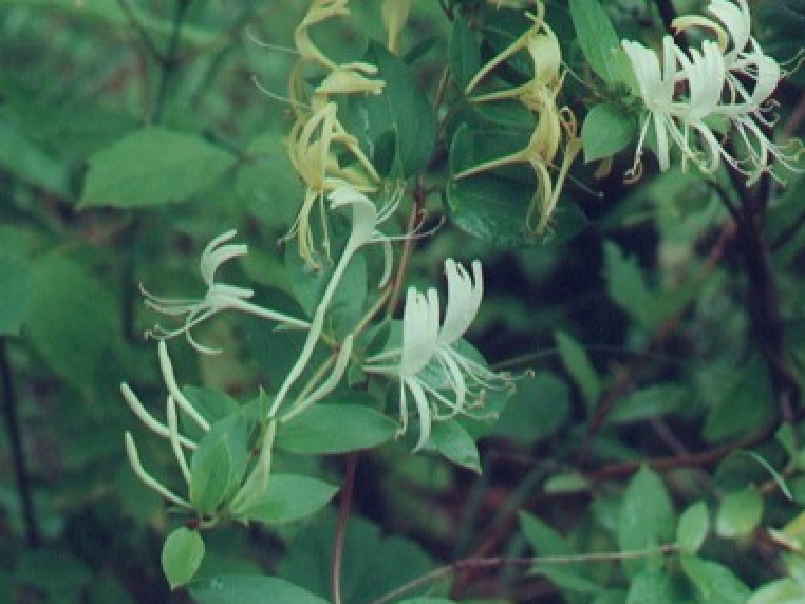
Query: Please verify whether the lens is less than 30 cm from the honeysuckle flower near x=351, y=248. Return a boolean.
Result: False
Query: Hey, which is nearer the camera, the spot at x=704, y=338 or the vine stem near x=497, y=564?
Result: The vine stem near x=497, y=564.
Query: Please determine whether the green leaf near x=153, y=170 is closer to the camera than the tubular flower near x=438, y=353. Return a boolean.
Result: False
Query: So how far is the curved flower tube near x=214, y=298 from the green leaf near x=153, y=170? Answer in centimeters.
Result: 16.6 cm.
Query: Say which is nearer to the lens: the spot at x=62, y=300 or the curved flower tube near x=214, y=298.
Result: The curved flower tube near x=214, y=298.
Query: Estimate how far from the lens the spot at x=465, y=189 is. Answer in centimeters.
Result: 45.7 cm.
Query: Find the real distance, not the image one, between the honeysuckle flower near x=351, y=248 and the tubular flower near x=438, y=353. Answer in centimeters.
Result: 2.7 cm.
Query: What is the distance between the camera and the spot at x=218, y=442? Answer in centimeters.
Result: 40.5 cm.
